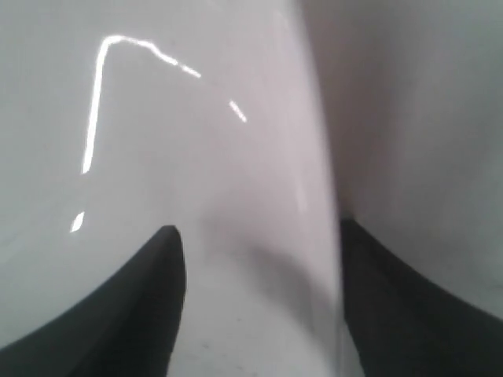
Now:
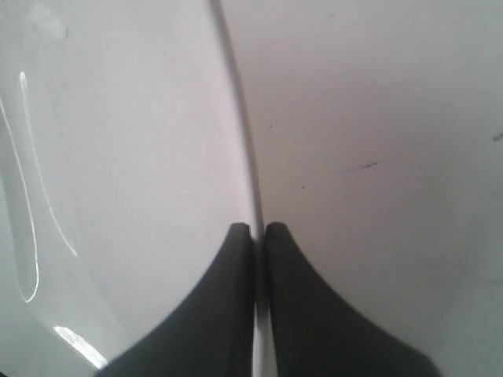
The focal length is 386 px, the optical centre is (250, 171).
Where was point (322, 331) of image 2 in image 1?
on the gripper
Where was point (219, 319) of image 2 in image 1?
on the gripper
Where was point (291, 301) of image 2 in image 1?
on the gripper
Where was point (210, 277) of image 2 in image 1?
on the gripper
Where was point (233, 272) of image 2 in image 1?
on the gripper
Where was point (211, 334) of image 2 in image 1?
on the gripper
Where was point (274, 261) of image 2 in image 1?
on the gripper
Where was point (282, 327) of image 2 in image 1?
on the gripper
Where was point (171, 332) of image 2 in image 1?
on the gripper
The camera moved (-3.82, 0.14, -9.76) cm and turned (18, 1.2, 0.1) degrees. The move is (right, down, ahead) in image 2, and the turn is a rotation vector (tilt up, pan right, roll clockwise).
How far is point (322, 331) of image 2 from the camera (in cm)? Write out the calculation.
Same point in image 1: it moves with the camera, so can't triangulate
Depth by eye ≈ 7.4 cm
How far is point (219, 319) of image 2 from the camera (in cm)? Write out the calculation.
Same point in image 1: it moves with the camera, so can't triangulate
Depth by eye ≈ 7.8 cm
